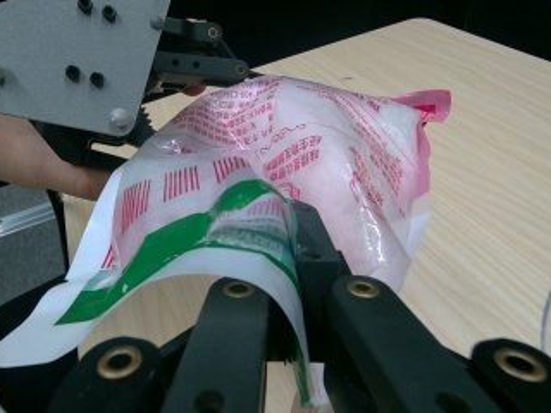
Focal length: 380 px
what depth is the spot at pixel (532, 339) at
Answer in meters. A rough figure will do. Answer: approx. 0.25 m
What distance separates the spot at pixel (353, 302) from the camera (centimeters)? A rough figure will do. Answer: approx. 7 cm
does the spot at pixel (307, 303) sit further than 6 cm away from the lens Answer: yes
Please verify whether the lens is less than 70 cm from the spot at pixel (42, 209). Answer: no
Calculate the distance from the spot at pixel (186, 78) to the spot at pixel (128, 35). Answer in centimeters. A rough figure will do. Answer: approx. 7 cm
